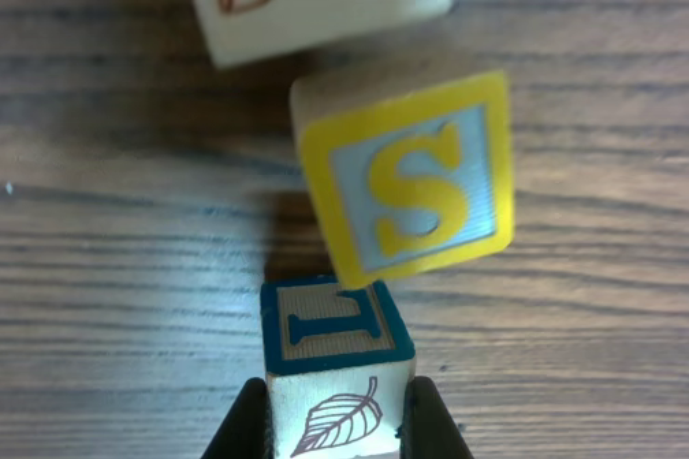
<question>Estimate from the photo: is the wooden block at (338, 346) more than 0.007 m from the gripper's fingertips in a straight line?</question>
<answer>yes</answer>
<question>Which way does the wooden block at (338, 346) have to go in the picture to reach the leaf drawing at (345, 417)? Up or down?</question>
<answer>down</answer>
